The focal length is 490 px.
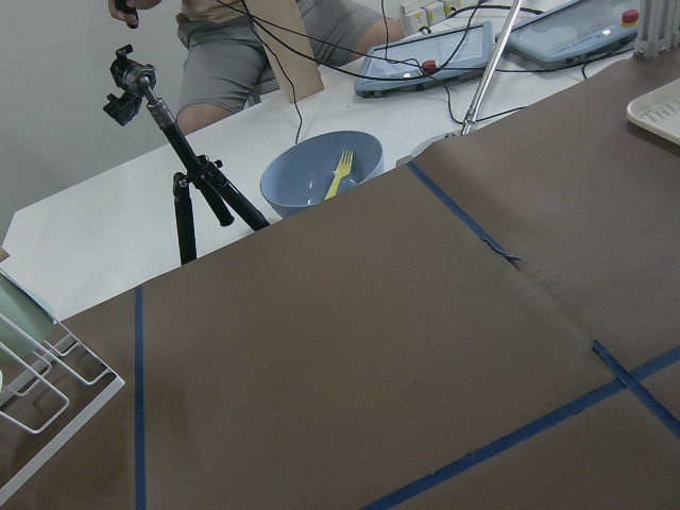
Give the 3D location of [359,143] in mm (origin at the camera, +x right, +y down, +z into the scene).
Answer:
(32, -183, 796)

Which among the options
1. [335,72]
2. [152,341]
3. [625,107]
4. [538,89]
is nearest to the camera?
[152,341]

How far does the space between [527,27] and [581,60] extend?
198mm

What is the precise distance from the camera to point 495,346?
43.5 centimetres

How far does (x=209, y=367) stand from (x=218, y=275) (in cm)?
13.9

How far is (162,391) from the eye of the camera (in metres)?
0.511

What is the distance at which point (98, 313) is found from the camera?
25.06 inches

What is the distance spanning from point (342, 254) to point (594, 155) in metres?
0.315

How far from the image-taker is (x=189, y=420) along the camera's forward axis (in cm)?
47.4

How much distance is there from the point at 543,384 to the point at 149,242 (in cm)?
74.9

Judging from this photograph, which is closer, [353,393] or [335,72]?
[353,393]

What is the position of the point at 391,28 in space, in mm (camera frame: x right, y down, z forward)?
(135, -602, 1297)

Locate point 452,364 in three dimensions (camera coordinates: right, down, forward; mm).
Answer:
(99, 95, 435)

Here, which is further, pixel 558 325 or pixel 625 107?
pixel 625 107

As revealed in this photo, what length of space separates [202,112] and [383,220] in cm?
84.7

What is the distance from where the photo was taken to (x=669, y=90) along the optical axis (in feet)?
1.988

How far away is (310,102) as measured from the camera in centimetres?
115.5

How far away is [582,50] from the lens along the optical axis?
2.946 ft

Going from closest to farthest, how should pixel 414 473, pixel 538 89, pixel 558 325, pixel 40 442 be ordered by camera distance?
pixel 414 473 → pixel 558 325 → pixel 40 442 → pixel 538 89

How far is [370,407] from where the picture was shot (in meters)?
0.428

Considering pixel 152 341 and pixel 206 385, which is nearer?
pixel 206 385

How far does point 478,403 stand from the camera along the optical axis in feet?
1.319

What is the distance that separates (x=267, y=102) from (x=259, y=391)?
925mm
